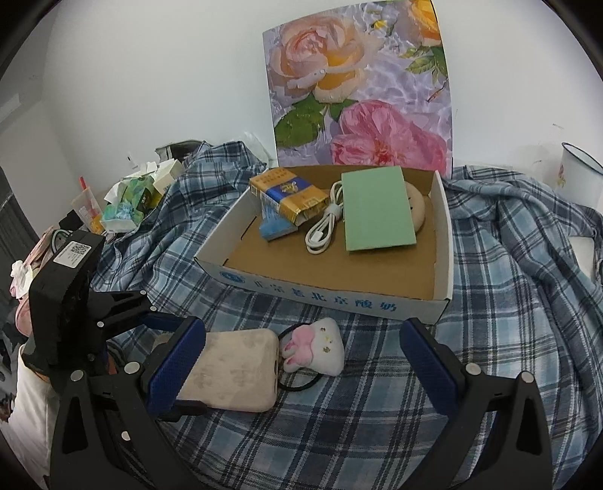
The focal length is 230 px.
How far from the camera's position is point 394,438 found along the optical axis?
10.5 centimetres

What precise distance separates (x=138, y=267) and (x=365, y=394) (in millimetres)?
360

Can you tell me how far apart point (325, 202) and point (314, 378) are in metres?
0.18

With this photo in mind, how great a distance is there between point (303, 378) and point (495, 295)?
0.594 feet

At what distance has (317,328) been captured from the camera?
0.16 meters

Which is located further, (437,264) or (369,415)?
(437,264)

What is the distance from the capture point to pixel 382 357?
15.1 centimetres

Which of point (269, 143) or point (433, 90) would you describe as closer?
point (433, 90)

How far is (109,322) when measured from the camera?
14.7cm

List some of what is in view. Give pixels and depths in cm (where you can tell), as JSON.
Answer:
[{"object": "white cable", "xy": [324, 230]}, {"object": "shallow cardboard box", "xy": [324, 298], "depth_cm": 17.9}, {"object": "green card", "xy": [377, 211], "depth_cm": 22.1}, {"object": "cigarette pack", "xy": [290, 192], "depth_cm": 25.3}]

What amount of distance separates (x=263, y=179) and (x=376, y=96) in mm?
202

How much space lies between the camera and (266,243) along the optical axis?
276 millimetres

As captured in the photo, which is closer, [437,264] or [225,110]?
[437,264]

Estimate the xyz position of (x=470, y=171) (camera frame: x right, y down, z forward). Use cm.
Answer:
(24.3, -11.5, 25.2)

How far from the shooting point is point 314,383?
0.495ft

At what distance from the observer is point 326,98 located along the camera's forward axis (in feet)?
0.98

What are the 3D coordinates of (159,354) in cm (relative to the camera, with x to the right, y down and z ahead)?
(-5.5, 4.0, 7.2)

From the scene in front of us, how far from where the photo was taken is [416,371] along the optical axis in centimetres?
8.6
